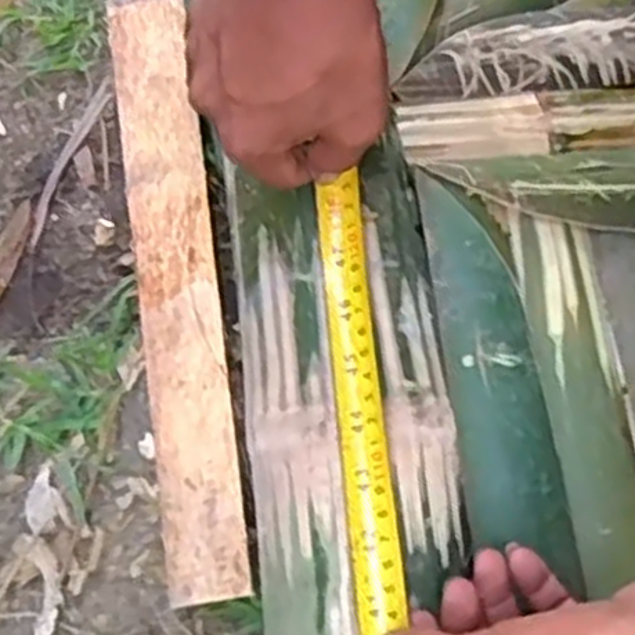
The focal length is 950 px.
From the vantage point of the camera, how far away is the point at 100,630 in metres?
0.53

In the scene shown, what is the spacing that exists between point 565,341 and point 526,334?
0.02 m

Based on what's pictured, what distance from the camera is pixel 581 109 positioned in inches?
20.26

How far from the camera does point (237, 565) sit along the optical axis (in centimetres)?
48.9

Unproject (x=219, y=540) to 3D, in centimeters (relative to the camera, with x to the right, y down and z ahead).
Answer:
(-4.9, 10.8, 49.0)

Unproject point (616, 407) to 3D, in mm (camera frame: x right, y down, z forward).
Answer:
(147, 42, 485)

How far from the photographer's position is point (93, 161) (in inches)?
22.99

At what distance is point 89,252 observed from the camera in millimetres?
573

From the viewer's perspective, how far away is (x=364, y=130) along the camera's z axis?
0.39 meters

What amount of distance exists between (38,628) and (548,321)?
303 mm

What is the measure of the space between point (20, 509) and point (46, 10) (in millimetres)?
311

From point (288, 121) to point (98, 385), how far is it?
0.24 metres

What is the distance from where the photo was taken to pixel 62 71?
23.07 inches

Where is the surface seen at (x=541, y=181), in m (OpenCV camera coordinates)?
(0.117, -0.072, 0.492)

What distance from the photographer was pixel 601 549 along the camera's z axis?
46.5 centimetres

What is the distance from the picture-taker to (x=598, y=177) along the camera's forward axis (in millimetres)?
499

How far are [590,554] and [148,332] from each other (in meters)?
0.24
